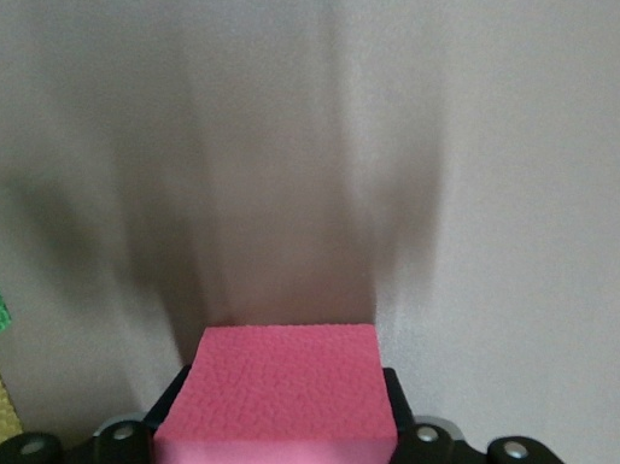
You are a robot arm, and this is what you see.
**Judge whether the spot at [346, 175] lies more than 10 centimetres away from the camera.
(A) No (B) Yes**
B

**Range to the red block at [276, 399]?
(A) 12 centimetres (B) 6 centimetres**
A

**Taking the spot at [515, 105] as the closer one, how much farther is the spot at [551, 393]?
(A) 4 centimetres (B) 2 centimetres (C) 1 centimetre**
A

**Which is more close to camera, the spot at [197, 397] or the spot at [23, 319]?
(A) the spot at [23, 319] (B) the spot at [197, 397]**
B

**What's the length of the vector from the red block at [276, 399] to the spot at [515, 105]?
(A) 22 centimetres (B) 42 centimetres (C) 11 centimetres (D) 6 centimetres**
C

**distance camera the spot at [218, 230]
(A) 25 centimetres (B) 15 centimetres**
B

**Please report the distance between the lens and the spot at [292, 405].
(A) 12 centimetres (B) 18 centimetres**
A

